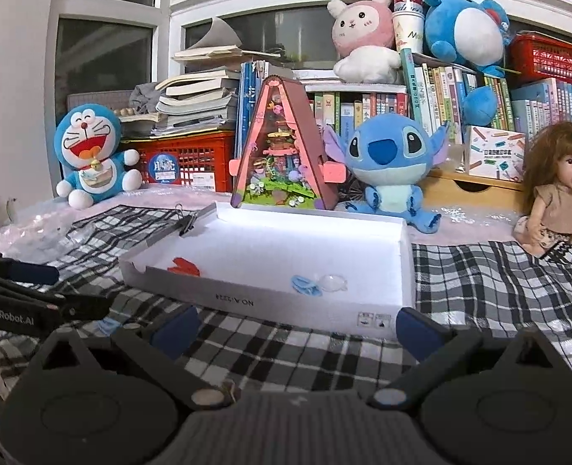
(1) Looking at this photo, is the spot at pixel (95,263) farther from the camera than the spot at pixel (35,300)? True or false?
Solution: true
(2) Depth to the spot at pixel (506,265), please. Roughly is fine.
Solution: 33 centimeters
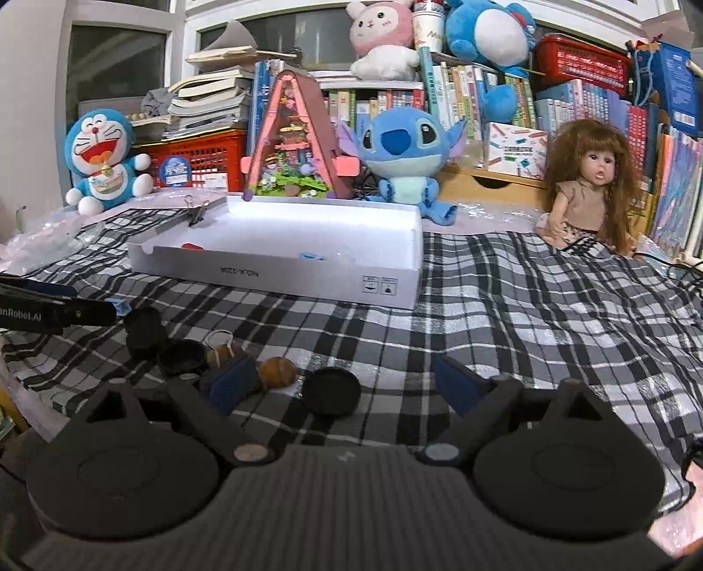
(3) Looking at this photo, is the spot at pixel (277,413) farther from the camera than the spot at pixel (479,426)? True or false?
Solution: true
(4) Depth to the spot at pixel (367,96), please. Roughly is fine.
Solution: 58 centimeters
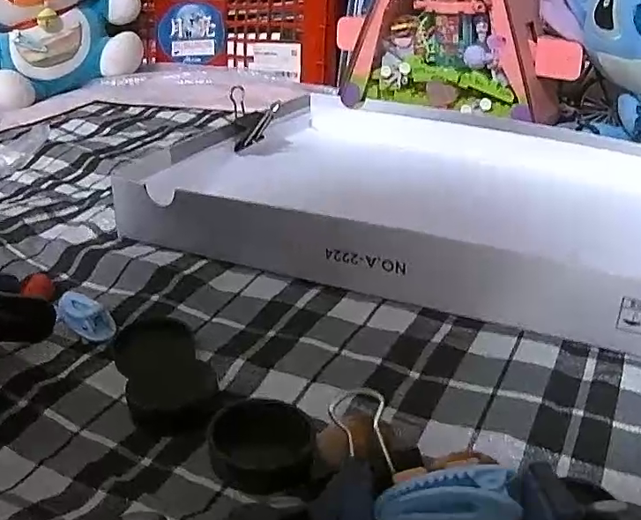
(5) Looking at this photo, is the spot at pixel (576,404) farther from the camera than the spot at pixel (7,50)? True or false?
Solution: false
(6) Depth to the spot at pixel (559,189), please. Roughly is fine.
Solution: 40 centimeters
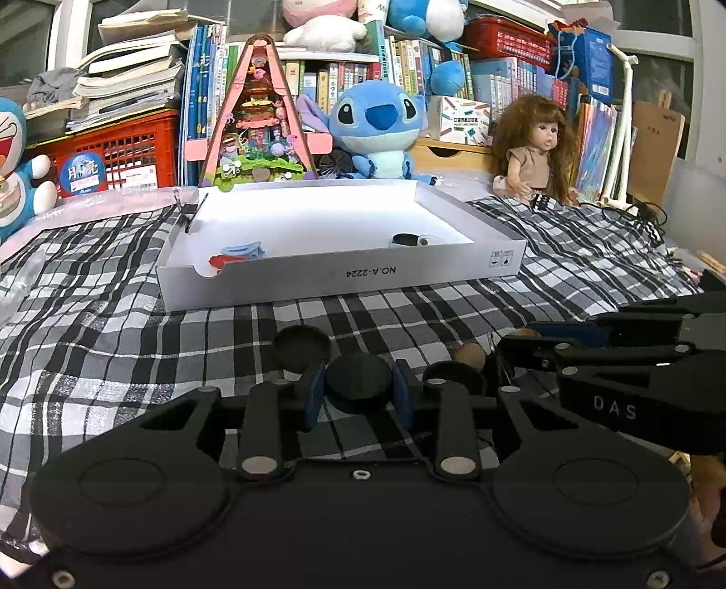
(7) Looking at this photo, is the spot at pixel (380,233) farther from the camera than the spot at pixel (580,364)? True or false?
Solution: true
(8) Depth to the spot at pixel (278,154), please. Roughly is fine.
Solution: 45 centimeters
